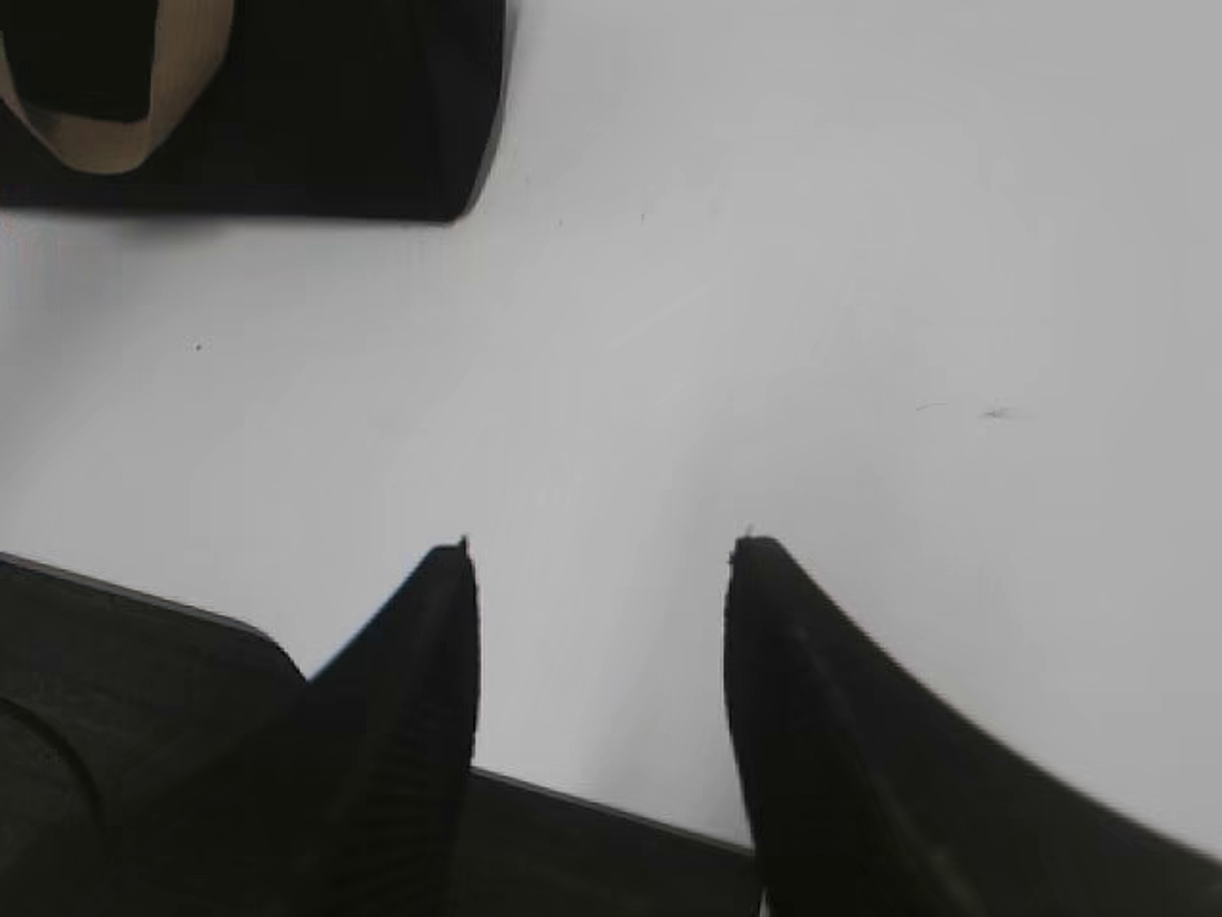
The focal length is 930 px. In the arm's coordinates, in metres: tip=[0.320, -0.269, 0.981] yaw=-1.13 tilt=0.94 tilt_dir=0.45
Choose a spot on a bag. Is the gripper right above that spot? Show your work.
Bag: at (100, 77)
Spot straight below the gripper: (604, 823)
Gap right in the image ≈ -0.193 m
Gap up in the image ≈ 0.262 m
Image right, in the arm's axes = (cos(yaw), sin(yaw)) = (cos(-1.13), sin(-1.13)) = (0.427, -0.904)
Image up, in the arm's axes = (-sin(yaw), cos(yaw)) = (0.904, 0.427)
Move = gap right × image right + gap up × image up = -0.193 × (0.427, -0.904) + 0.262 × (0.904, 0.427) = (0.154, 0.286) m
New position = tip + move = (0.320, -0.269) + (0.154, 0.286) = (0.474, 0.017) m
Length of the move = √(0.154² + 0.286²) = 0.325 m
Lined up (within 0.02 m)? 0.325 ≥ 0.02, so no
